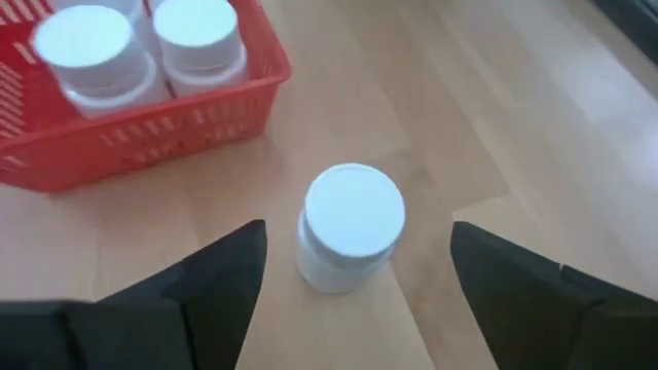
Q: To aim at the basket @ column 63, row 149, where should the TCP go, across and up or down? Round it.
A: Shift 13 centimeters left and 2 centimeters up.
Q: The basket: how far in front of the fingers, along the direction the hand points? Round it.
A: 5 centimeters from the fingertips.
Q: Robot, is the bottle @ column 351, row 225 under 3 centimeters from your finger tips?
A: yes
